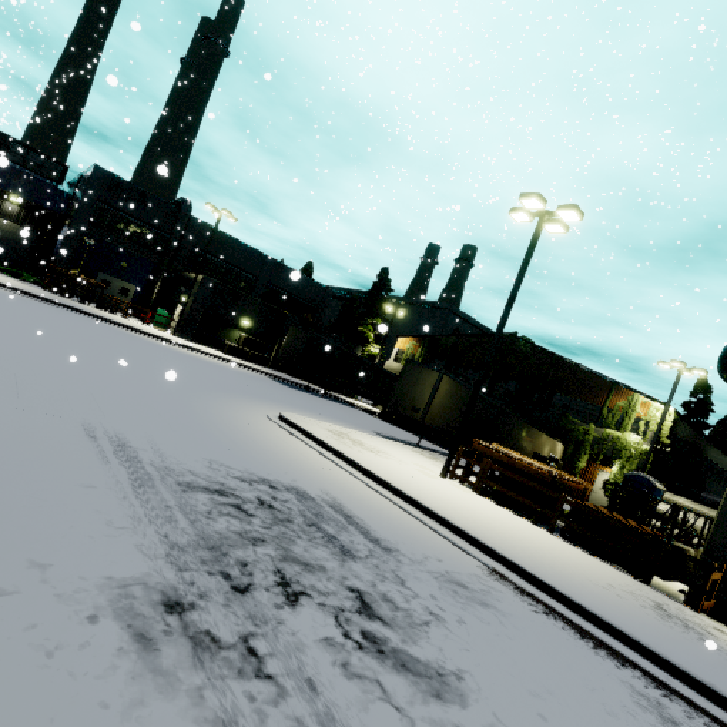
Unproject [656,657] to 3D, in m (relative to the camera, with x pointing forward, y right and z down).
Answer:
(6.99, 4.31, 4.37)

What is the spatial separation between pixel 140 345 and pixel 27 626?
20.5 m

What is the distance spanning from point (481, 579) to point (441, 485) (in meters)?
6.27

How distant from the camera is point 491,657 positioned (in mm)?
5343

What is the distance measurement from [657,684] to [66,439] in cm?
915

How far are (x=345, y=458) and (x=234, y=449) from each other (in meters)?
3.85

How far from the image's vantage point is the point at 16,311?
16.9 m

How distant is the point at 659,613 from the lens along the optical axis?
933 centimetres

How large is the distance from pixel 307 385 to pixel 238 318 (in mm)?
7715

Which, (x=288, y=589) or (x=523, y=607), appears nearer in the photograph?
(x=288, y=589)

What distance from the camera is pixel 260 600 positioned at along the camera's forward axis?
14.9ft

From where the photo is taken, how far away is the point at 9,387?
7914mm

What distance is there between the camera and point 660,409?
2908cm

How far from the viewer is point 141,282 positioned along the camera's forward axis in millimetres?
37993

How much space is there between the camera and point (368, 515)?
8.96 m

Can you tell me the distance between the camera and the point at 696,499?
3820cm

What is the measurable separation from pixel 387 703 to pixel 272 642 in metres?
1.08

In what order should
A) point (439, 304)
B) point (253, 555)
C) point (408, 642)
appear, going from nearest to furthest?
point (408, 642) < point (253, 555) < point (439, 304)

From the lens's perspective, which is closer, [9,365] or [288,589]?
[288,589]

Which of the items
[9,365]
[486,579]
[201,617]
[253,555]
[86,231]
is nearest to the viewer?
[201,617]

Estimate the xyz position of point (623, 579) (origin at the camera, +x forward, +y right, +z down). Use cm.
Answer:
(1118, 614, 514)

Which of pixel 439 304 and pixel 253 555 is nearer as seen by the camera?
pixel 253 555

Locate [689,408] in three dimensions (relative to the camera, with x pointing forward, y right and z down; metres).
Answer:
(67.33, 46.03, 6.44)
